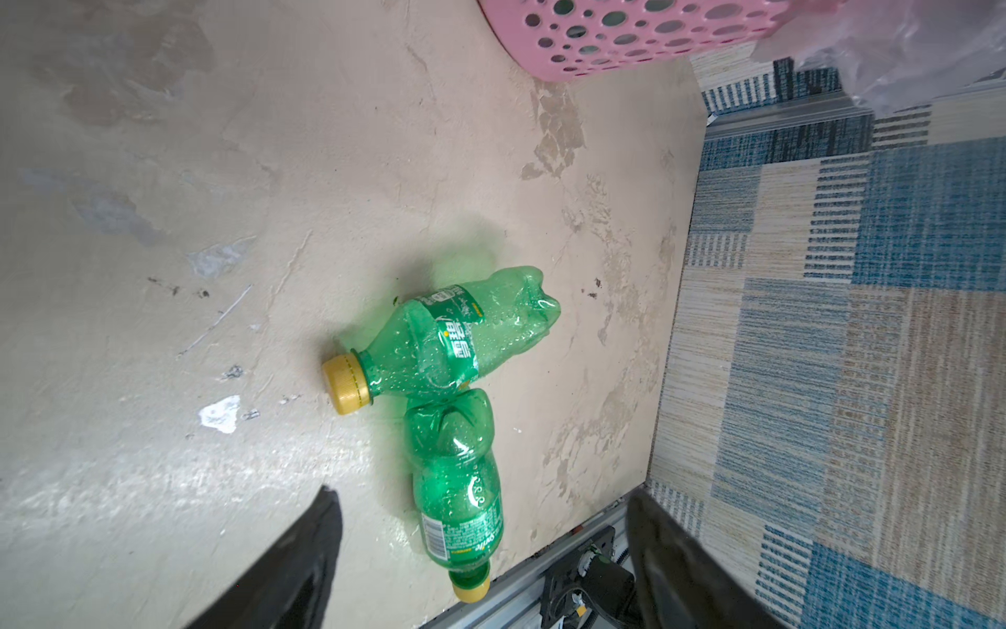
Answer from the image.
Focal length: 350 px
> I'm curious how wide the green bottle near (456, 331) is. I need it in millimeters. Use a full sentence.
In reality, the green bottle near (456, 331) is 57 mm wide.
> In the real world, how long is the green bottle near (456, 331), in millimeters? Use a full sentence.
Measured along its longest side, the green bottle near (456, 331) is about 149 mm.
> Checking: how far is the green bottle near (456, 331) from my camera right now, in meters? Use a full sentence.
The estimated depth of the green bottle near (456, 331) from the camera is 0.207 m.
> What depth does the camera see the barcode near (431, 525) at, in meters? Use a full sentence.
The depth of the barcode near (431, 525) is 0.229 m.
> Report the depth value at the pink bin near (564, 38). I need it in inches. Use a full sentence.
The estimated depth of the pink bin near (564, 38) from the camera is 9.5 in.
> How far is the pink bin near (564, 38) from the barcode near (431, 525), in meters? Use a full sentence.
The real-world distance between the pink bin near (564, 38) and the barcode near (431, 525) is approximately 0.319 m.
